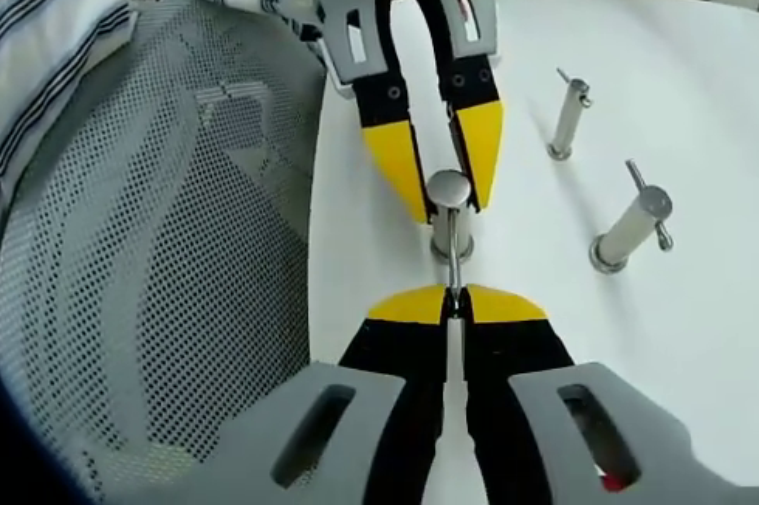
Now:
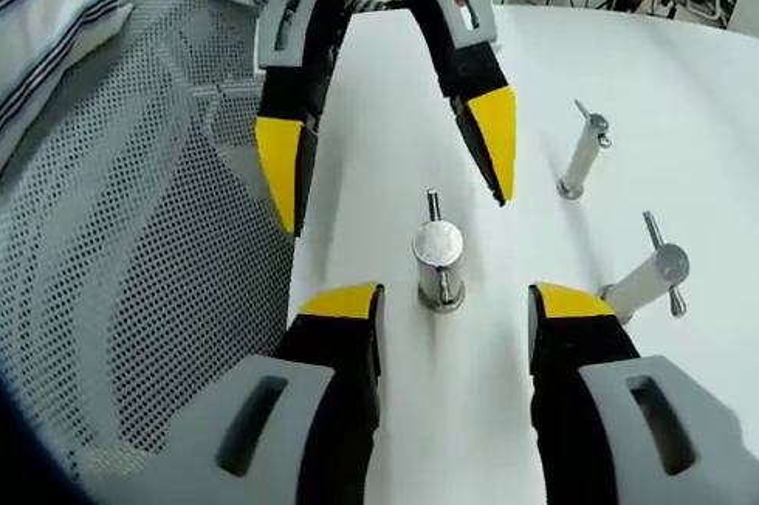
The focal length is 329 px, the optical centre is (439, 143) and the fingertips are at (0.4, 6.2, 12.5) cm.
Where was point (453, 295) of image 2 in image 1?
[462, 249]
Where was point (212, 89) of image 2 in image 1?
[218, 90]
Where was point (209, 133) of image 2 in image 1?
[218, 132]
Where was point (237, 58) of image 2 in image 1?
[237, 59]
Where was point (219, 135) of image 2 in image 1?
[227, 133]
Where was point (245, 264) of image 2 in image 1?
[258, 253]
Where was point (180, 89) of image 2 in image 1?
[187, 91]
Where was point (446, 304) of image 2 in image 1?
[457, 257]
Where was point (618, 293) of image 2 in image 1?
[612, 239]
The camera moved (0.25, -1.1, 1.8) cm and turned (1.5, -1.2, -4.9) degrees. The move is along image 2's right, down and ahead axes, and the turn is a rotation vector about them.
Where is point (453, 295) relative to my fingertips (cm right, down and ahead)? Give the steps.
Same point in image 1: (462, 249)
Lens distortion: too large to triangulate
Depth by eye ≈ 14.0 cm
Right of the camera ≈ 0.6 cm
Down from the camera ≈ 7.0 cm
From the fingertips = (right, down, depth) − fingertips = (0.6, 7.0, 14.0) − (0.4, 6.2, 12.5) = (0.2, 0.8, 1.5) cm
Is that point where the fingertips would close? maybe
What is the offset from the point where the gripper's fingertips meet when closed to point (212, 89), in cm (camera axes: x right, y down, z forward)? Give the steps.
Same point in image 1: (218, 90)
Lens distortion: too large to triangulate
Depth by eye ≈ 19.6 cm
Right of the camera ≈ -16.5 cm
Down from the camera ≈ -3.9 cm
From the fingertips = (right, down, depth) − fingertips = (-16.5, -3.9, 19.6) − (0.4, 6.2, 12.5) = (-16.9, -10.1, 7.1) cm
Is that point where the fingertips would close? no
